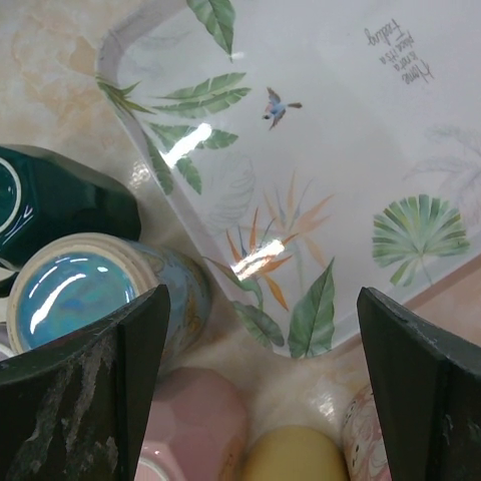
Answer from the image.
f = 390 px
Should a rope on the mug seen at <23, 197> be pulled rightwards to centre it in the frame? yes
In normalised coordinates running from -1 at the left edge to +1 at the right edge, is the mug seen at <23, 197>'s horizontal coordinate positive or negative? negative
